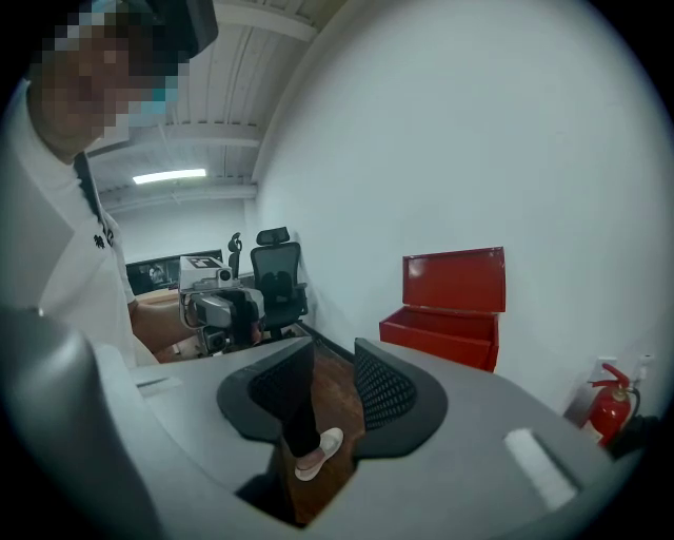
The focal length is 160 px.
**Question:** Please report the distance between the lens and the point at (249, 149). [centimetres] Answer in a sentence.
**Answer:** In this image, the depth of the point at (249, 149) is roughly 208.5 cm.

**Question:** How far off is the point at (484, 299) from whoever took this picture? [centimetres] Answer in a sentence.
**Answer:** Relative to the camera, the point at (484, 299) sits at a depth of 36.7 cm.

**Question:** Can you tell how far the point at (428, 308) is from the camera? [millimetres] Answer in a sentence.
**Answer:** From the lens, the point at (428, 308) is about 512 mm away.

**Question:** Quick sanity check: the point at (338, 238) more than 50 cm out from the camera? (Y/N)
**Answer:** Y

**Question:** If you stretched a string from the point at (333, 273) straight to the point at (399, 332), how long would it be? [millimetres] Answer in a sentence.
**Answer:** A straight line from the point at (333, 273) to the point at (399, 332) would be 720 mm long.

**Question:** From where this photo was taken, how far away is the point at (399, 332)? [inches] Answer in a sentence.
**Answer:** From the viewpoint of this photo, the point at (399, 332) is 16.2 in away.

